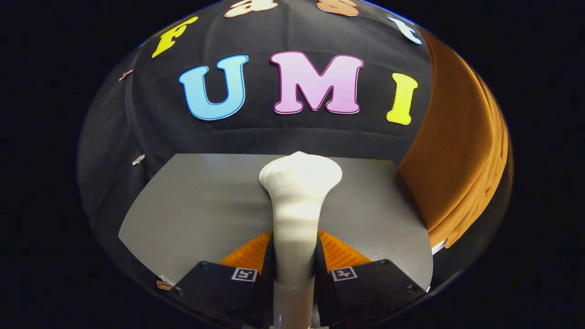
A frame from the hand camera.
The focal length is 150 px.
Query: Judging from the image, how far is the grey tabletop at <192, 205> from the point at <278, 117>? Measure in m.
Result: 0.512 meters
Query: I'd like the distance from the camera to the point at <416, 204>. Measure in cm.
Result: 17.2 centimeters
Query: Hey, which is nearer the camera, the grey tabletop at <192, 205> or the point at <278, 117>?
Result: The grey tabletop at <192, 205>
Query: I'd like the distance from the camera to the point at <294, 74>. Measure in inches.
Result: 18.0 inches
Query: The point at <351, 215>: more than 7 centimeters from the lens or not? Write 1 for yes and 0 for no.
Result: 1
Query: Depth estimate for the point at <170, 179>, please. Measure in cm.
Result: 24.1 centimeters
